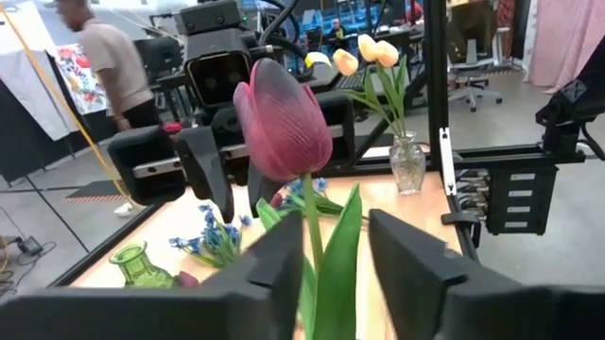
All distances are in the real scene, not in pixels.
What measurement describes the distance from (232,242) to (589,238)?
187.3 cm

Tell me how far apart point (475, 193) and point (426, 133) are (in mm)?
194

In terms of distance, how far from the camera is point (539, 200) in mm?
698

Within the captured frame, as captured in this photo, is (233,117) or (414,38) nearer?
(233,117)

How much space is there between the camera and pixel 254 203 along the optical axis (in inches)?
7.52

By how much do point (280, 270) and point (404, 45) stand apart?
3.79 metres

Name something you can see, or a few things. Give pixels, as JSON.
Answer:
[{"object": "broad leaf", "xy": [342, 255]}]

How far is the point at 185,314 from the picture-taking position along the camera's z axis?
0.04 meters

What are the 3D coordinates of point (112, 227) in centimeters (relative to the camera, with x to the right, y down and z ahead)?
(-176.2, 49.8, 278.3)

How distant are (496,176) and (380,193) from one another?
0.912 feet

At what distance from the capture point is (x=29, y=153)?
452.2 centimetres

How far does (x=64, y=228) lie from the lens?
9.699 feet

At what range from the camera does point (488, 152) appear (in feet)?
2.40

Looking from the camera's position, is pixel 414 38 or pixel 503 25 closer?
pixel 414 38

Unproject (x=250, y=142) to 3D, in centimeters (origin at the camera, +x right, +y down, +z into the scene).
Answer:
(-2.1, -1.2, 11.9)

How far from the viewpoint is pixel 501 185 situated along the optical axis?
71.3cm

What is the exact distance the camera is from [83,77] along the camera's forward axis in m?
5.26

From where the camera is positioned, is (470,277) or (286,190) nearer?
(470,277)
